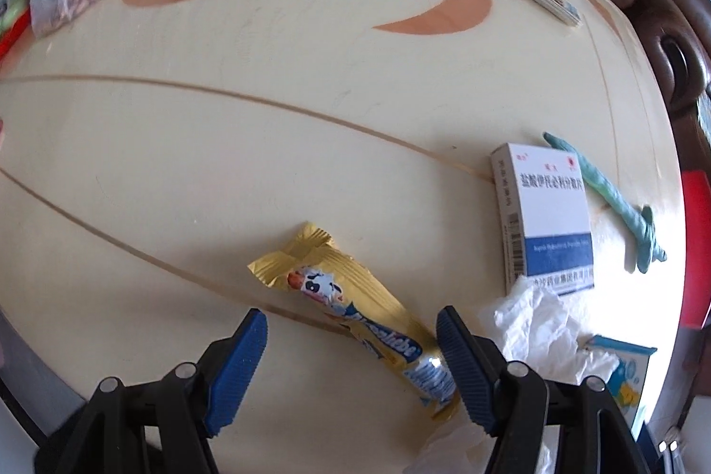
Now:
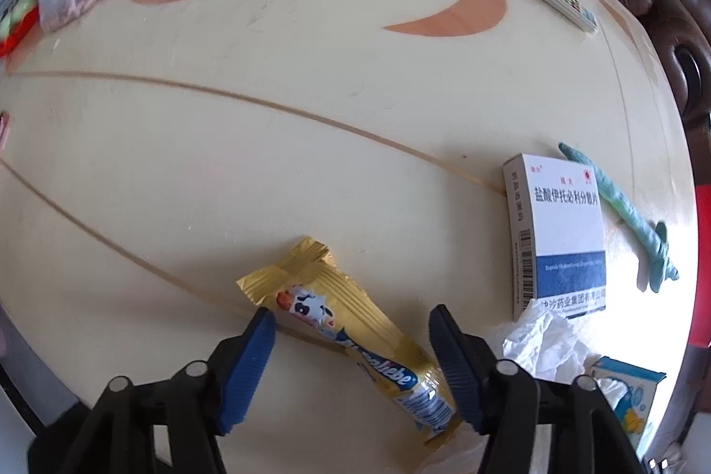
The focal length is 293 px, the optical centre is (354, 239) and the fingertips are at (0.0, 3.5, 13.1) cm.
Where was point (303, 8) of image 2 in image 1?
[296, 10]
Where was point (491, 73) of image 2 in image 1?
[477, 69]
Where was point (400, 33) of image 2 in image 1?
[389, 32]
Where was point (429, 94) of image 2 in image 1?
[418, 89]
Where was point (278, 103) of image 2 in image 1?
[275, 101]
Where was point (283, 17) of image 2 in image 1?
[277, 19]
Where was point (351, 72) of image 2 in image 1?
[344, 70]
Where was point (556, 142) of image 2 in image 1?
[540, 131]
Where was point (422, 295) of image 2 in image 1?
[420, 276]
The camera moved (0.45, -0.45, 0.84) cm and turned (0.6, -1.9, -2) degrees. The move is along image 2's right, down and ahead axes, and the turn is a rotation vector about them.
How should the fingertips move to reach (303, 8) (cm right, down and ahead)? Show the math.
Same point in image 1: (296, 10)
Lens distortion: noticeable, but triangulation still works here
Without the rotation = (296, 10) rotated by (-0.6, 1.9, 2) degrees = (314, 14)
Shift in x = 314 - 303 = 11 px
Pixels from centre = 314 - 354 = -40 px
Depth = (focal length * move right - pixels from centre * move ahead) / shift = (293 * 0.45 - (-40) * 0.84) / 11 = (131.85 - (-33.6)) / 11 = 165.45 / 11 = 15.0 cm
Right of the camera ~ -3.4 cm
Down from the camera ~ -15.6 cm
Offset = (right, down, depth) - fingertips = (-3.4, -15.6, 15.0) - (0.0, 3.5, 13.1) = (-3.4, -19.1, 1.9) cm
Between the fingers? no
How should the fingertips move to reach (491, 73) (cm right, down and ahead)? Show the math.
Same point in image 1: (477, 69)
Lens distortion: too large to triangulate
Estimated depth ~ 15.1 cm
Right of the camera ~ 8.8 cm
Down from the camera ~ -10.6 cm
Offset = (right, down, depth) - fingertips = (8.8, -10.6, 15.1) - (0.0, 3.5, 13.1) = (8.8, -14.1, 2.0) cm
Between the fingers? no
